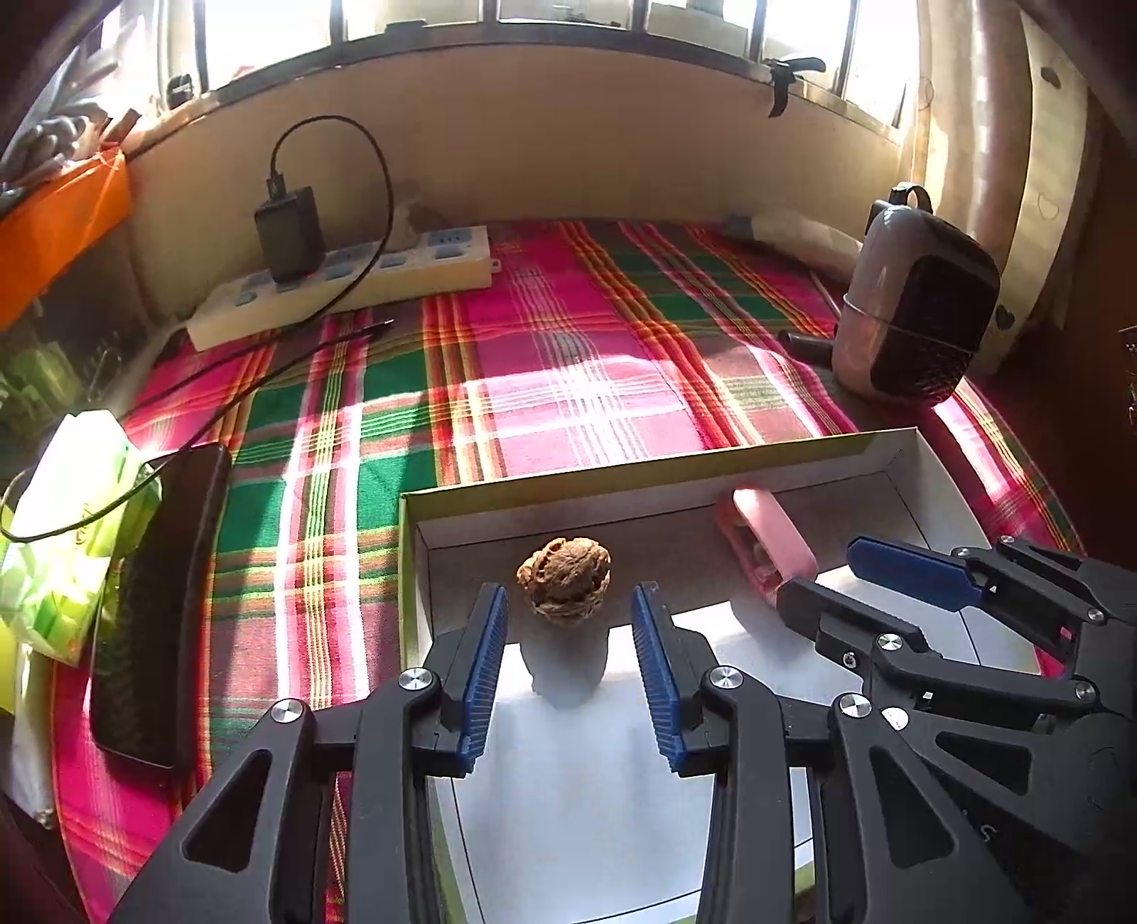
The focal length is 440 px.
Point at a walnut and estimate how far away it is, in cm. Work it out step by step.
Position in the image: (562, 578)
Edge pixels: (532, 605), (608, 552)
Apparent size = sqrt((608 - 532)^2 + (605 - 552)^2) = 93 px
True size ≈ 2.9 cm
Depth = focal length * true size / apparent size = 440 * 2.9 / 93 = 13.7 cm
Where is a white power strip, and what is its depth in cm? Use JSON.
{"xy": [448, 261], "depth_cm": 26.7}
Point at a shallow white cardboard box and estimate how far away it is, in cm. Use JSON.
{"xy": [570, 822], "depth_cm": 10.5}
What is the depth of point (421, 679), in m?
0.076
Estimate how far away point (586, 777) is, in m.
0.114
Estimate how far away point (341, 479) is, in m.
0.179
